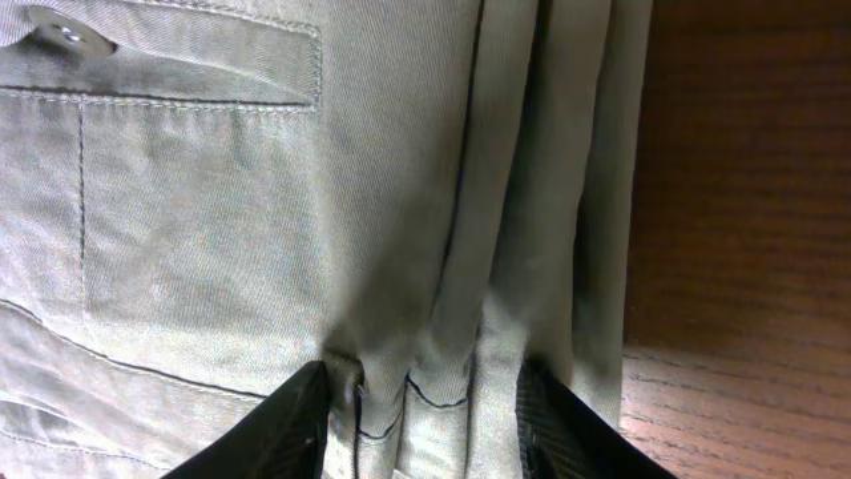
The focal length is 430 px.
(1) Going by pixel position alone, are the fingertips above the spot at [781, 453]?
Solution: yes
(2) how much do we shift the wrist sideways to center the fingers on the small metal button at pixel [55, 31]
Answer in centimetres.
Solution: left: 7.1 centimetres
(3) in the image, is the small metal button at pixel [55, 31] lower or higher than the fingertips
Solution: higher
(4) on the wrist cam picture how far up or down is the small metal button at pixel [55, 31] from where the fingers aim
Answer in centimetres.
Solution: up: 7.3 centimetres
